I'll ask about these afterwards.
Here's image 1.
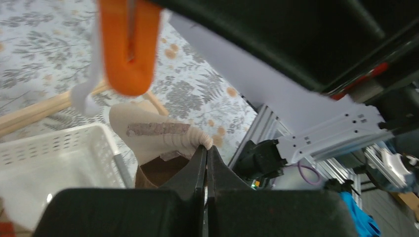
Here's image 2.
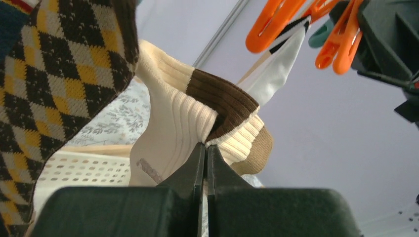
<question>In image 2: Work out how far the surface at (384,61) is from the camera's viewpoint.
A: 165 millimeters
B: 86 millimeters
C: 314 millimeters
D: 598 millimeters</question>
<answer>A</answer>
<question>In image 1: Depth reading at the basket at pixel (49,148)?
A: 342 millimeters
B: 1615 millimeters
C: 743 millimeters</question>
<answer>A</answer>
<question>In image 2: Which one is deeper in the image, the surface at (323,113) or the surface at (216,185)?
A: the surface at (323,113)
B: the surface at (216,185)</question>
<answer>A</answer>
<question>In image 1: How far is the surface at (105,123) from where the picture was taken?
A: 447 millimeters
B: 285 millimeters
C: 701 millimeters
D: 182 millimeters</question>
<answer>A</answer>
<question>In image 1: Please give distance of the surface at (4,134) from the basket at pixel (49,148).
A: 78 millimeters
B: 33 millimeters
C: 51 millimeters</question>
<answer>A</answer>
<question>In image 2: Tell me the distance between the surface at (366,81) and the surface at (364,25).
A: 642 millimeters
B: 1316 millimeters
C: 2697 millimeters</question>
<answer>A</answer>
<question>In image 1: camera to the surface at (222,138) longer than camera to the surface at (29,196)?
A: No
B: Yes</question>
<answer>B</answer>
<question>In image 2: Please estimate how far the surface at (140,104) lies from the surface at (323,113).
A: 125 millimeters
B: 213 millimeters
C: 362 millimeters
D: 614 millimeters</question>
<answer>D</answer>
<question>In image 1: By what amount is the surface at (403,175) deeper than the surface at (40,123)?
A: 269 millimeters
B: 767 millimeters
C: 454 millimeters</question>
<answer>B</answer>
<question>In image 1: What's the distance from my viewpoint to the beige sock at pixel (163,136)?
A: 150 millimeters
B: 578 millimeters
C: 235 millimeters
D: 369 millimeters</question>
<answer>A</answer>
